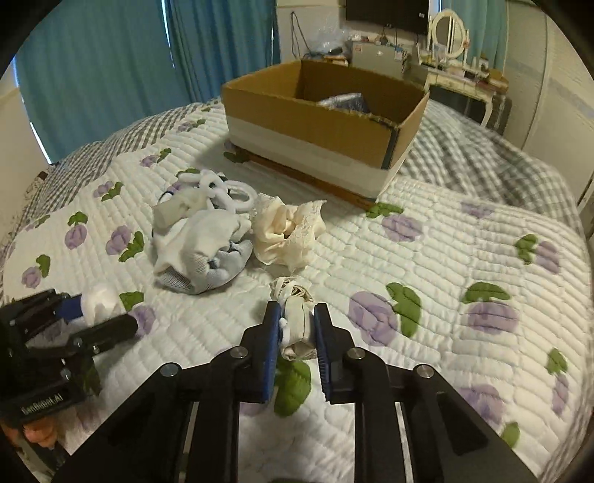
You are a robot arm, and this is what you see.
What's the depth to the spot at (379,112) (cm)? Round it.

Maybe 30 cm.

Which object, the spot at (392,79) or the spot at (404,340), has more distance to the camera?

That's the spot at (392,79).

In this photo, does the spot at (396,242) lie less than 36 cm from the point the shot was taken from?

Yes

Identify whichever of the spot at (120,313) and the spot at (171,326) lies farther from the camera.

Probably the spot at (171,326).

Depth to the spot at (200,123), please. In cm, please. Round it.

I'd estimate 36 cm.

